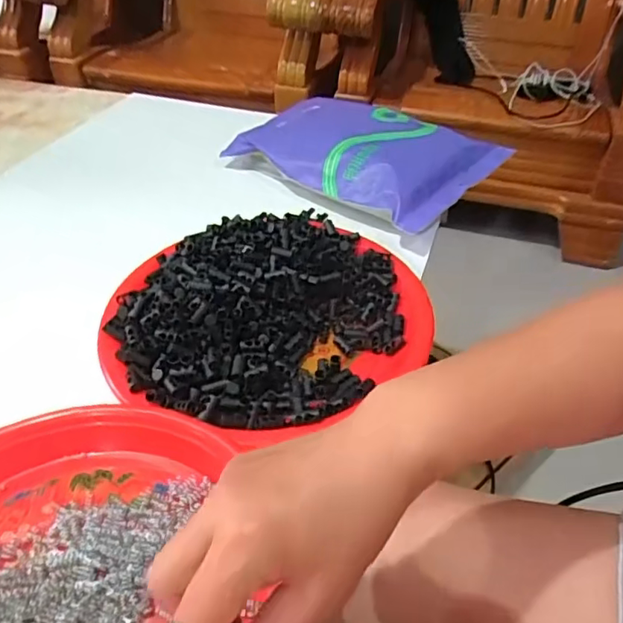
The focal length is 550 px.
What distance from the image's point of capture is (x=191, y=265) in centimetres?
47.4

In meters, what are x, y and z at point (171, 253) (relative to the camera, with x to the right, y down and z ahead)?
(-0.124, -0.051, 0.499)

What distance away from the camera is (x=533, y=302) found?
1.461m

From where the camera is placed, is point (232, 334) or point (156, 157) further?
point (156, 157)

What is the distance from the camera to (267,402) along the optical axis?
38.7 centimetres

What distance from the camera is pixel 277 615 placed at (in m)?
0.232

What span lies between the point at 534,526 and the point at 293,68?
46.97 inches

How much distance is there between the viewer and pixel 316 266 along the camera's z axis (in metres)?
0.473

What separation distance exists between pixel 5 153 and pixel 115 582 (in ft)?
2.208

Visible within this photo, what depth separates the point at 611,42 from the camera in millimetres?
1267

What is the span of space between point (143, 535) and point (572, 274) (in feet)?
4.480

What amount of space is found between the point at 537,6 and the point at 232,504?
161.9 cm

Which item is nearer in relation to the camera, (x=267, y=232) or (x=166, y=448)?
(x=166, y=448)

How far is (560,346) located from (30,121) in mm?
870

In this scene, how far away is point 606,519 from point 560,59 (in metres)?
1.598

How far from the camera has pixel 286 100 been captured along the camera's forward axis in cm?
139.1

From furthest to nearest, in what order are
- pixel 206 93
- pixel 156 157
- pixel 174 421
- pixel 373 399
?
pixel 206 93 > pixel 156 157 > pixel 174 421 > pixel 373 399

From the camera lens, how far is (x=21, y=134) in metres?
0.836

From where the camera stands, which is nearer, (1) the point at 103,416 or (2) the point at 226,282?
(1) the point at 103,416

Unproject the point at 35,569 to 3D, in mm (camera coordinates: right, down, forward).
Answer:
(-153, 144, 318)

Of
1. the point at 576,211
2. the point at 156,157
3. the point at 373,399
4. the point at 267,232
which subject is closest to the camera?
the point at 373,399

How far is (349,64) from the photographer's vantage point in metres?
1.269

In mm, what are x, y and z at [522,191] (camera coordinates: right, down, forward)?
(508, -288, 1309)
